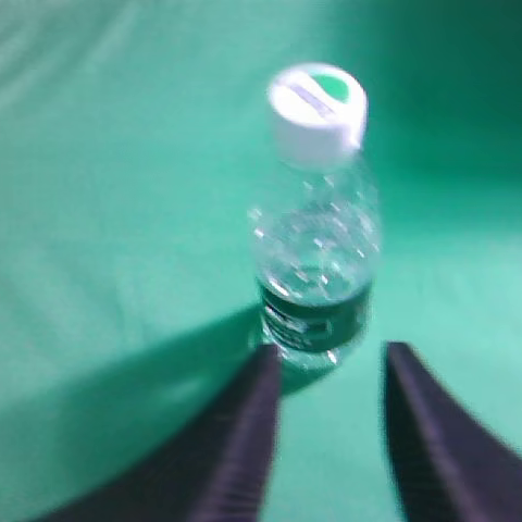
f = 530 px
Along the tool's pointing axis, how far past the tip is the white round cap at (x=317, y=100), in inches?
3 inches from the fingertips.
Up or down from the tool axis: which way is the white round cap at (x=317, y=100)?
The gripper should go up.
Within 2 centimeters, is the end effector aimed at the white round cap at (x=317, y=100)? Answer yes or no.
no
